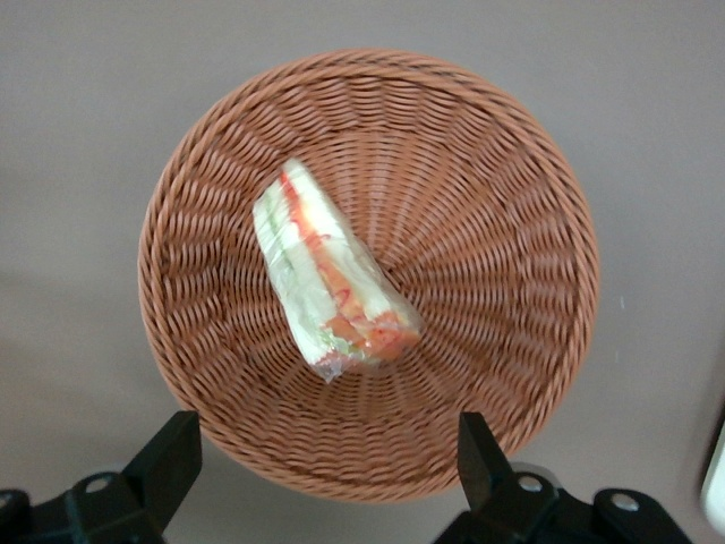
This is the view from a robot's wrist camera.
Question: Need depth of the spot at (90, 215) from the camera.
Answer: 332 mm.

Question: Could you estimate how far the spot at (287, 287) is from the camera?
Answer: 230 mm.

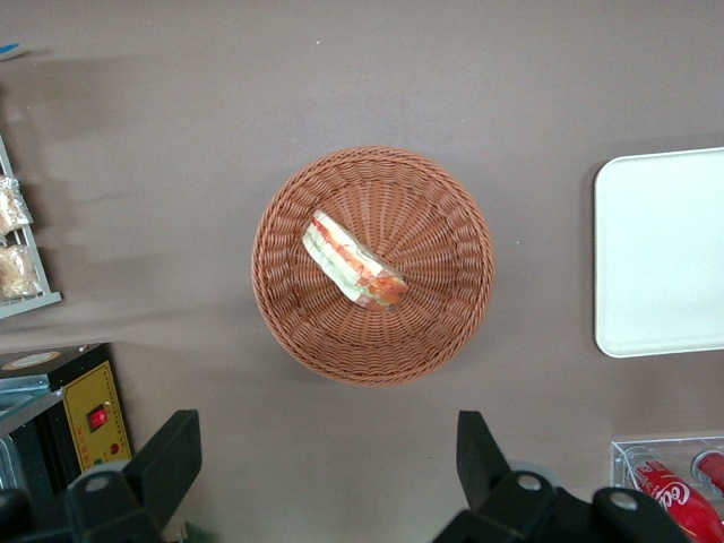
Question: Need depth of the spot at (310, 229) from the camera.
Answer: 552 mm.

Question: Could you estimate how far the spot at (208, 506) is from the camera?
Answer: 652 mm.

